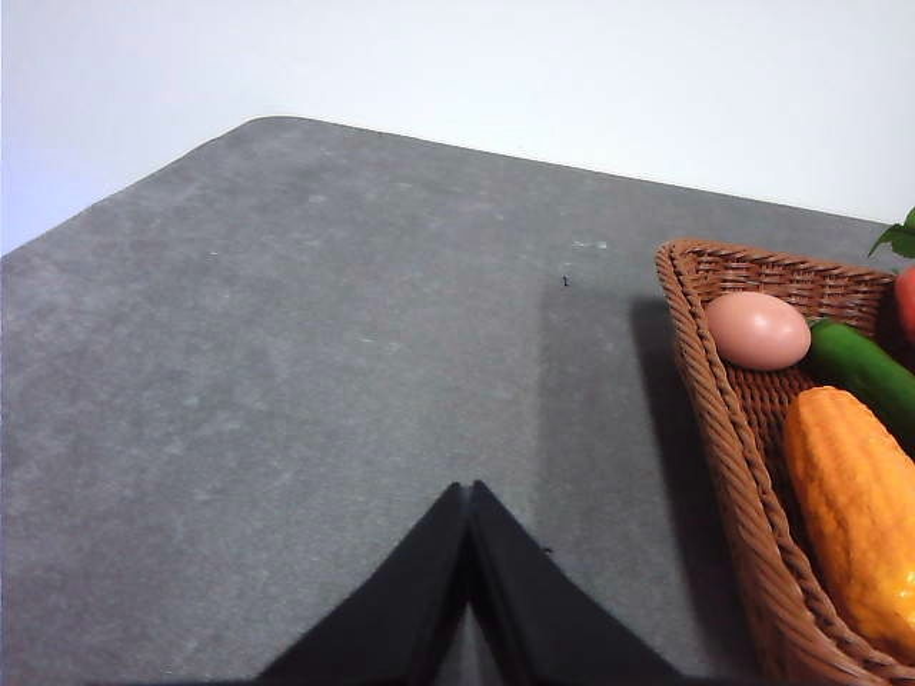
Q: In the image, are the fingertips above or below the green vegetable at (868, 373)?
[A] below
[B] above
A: [A]
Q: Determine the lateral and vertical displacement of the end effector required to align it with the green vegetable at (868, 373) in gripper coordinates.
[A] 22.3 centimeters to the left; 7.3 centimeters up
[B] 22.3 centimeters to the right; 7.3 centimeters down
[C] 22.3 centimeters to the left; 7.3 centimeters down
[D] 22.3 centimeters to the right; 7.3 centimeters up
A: [B]
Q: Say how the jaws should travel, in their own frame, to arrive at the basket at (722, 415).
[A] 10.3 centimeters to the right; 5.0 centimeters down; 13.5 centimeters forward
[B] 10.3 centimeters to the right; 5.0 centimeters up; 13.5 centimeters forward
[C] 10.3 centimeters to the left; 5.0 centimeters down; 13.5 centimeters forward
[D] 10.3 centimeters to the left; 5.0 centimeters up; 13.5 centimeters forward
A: [A]
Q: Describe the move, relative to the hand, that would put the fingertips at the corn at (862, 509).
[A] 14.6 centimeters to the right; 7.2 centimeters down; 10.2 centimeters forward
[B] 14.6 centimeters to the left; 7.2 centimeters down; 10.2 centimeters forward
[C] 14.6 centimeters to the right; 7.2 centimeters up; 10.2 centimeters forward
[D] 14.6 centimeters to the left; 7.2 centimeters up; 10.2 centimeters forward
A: [A]
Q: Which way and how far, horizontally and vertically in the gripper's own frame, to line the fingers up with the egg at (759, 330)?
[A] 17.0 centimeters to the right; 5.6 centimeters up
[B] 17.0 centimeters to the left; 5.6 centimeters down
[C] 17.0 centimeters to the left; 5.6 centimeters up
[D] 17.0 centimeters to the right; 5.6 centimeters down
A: [D]
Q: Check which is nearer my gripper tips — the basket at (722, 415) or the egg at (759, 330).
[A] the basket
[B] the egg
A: [A]
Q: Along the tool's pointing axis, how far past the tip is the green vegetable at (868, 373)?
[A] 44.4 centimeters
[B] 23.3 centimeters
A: [B]
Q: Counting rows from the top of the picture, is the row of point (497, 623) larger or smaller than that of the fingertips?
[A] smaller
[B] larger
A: [B]
